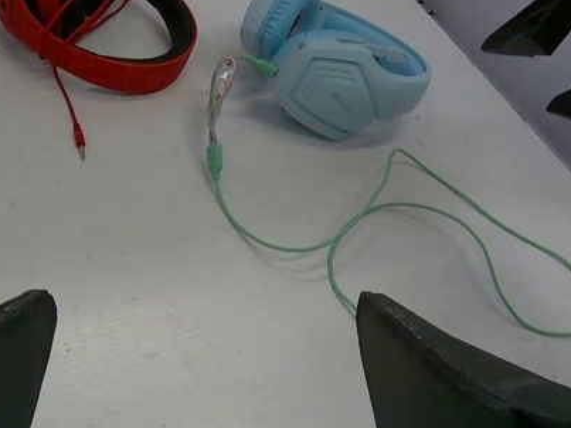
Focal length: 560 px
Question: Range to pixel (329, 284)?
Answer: 0.451 m

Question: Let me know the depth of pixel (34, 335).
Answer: 0.130 m

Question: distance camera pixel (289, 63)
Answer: 0.506 m

